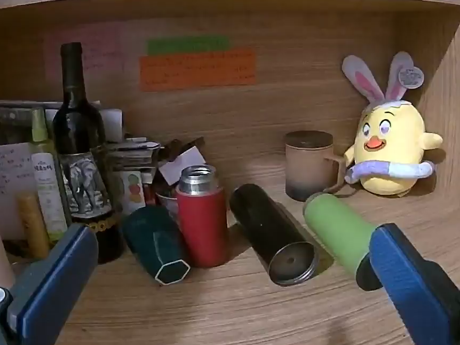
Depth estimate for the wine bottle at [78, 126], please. 0.371 metres
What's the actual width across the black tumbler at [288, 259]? 0.058 metres
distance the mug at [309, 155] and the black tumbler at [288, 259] 0.232 metres
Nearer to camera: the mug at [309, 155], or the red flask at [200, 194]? the red flask
